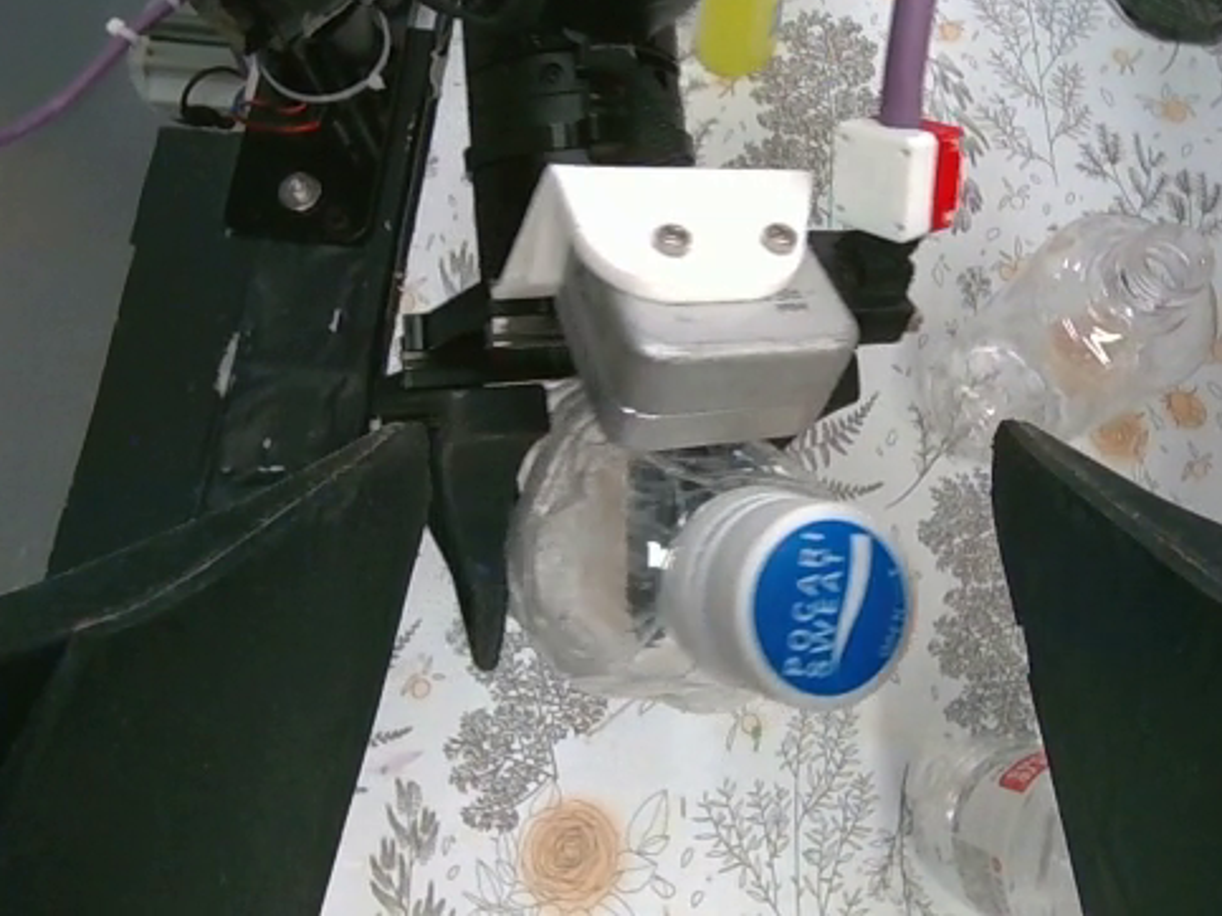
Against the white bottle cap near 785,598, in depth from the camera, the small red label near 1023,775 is farther.
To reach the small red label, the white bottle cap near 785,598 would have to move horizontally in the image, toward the right.
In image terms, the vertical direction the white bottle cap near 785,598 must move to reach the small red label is down.
